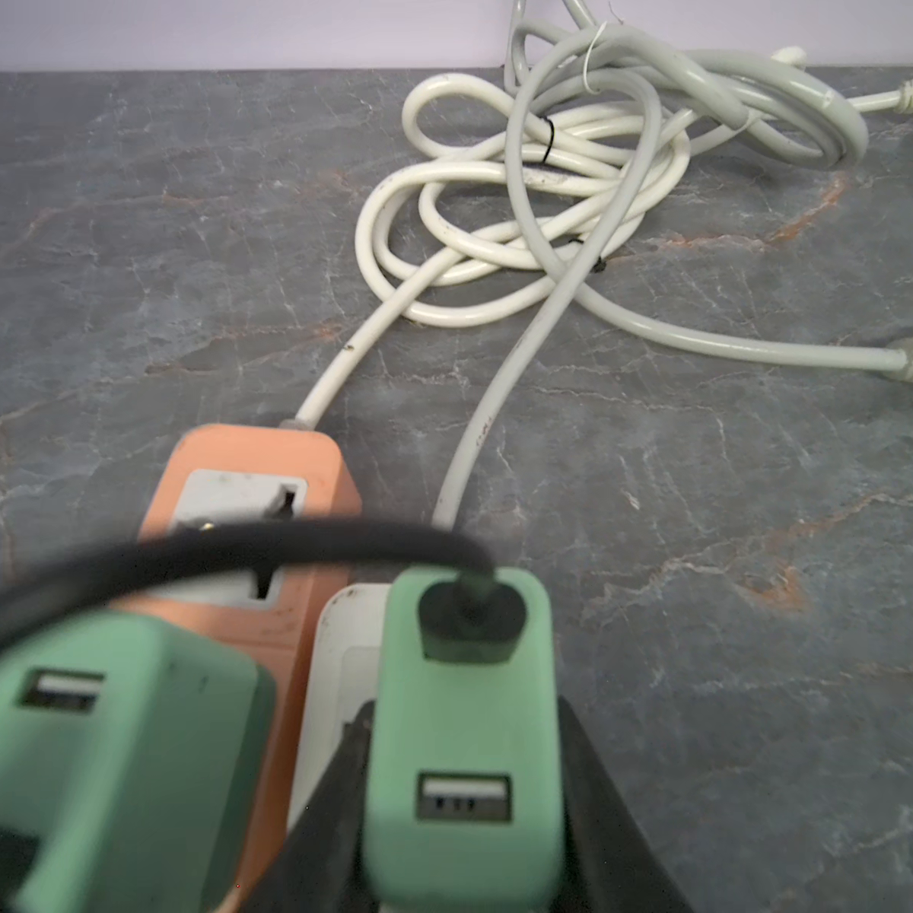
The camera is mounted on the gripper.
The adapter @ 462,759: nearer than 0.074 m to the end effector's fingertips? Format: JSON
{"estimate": true}
